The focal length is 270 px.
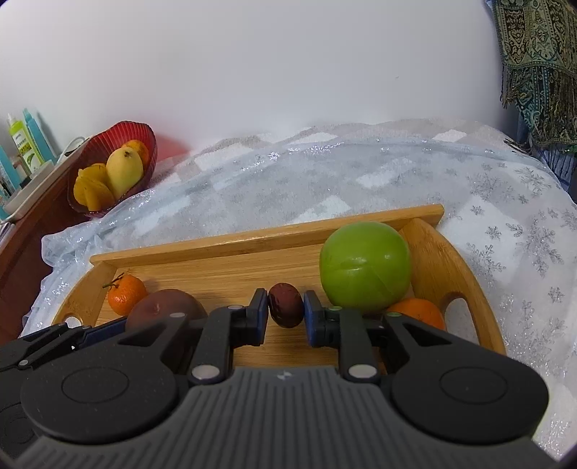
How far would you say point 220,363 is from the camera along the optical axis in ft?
0.198

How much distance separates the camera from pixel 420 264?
175 millimetres

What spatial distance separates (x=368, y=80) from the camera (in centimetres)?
42.8

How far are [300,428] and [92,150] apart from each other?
63.8cm

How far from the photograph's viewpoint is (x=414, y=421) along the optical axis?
38 millimetres

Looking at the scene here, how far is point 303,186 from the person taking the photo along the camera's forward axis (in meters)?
0.313

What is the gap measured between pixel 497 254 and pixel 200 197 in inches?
13.91

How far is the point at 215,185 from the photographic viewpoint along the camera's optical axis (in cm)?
36.7

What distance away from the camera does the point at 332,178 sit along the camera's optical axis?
0.312 metres

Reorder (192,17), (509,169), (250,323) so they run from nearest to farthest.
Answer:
1. (250,323)
2. (509,169)
3. (192,17)

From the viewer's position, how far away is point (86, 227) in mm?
342

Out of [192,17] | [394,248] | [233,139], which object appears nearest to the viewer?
[394,248]

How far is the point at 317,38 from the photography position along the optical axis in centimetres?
38.4

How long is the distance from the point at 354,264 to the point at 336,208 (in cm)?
13.5

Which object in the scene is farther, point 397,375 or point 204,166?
point 204,166

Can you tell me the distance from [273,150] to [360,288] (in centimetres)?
30.3

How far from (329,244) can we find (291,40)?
415 millimetres

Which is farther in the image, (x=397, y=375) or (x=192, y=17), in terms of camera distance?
(x=192, y=17)

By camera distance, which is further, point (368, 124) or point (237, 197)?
point (368, 124)

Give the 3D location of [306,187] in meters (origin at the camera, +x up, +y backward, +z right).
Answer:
(0.051, -0.311, 0.024)

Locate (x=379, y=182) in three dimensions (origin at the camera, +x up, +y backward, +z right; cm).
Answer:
(5.5, -28.7, 10.6)

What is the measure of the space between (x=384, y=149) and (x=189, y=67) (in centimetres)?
39.7

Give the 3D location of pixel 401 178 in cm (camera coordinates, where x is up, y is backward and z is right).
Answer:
(5.9, -28.4, 13.2)
